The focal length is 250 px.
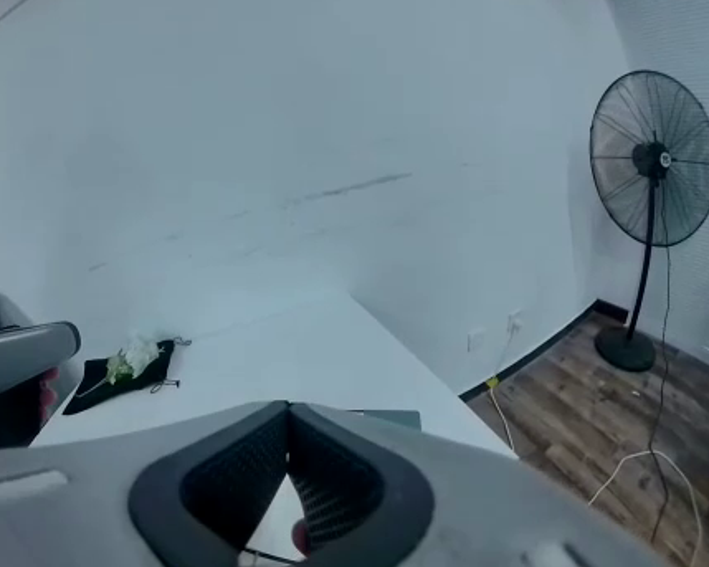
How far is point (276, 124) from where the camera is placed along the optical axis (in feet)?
1.89

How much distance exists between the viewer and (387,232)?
0.78 m

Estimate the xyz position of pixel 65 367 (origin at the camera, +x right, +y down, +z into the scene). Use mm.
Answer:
(-956, 307, 472)

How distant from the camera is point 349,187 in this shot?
697mm

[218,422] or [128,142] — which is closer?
[218,422]

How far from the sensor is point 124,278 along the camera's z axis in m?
0.51

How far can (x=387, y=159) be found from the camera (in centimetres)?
71.8

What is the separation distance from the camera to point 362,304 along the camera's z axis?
2.663ft

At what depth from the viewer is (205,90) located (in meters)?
0.48

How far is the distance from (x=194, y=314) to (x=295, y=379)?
396 mm

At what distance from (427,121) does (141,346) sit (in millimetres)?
1065

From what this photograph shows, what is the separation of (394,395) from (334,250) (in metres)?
0.45

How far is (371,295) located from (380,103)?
1.934 ft

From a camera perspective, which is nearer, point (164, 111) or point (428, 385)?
point (428, 385)

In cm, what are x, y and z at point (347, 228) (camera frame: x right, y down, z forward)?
(-1.7, -15.9, 72.7)

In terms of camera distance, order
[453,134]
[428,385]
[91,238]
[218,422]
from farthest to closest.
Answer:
[453,134] > [91,238] > [428,385] > [218,422]

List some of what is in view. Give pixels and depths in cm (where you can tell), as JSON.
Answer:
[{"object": "standing fan", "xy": [653, 179]}, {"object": "pouch", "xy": [99, 392], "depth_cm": 39.6}]

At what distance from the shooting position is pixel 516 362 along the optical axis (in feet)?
4.18
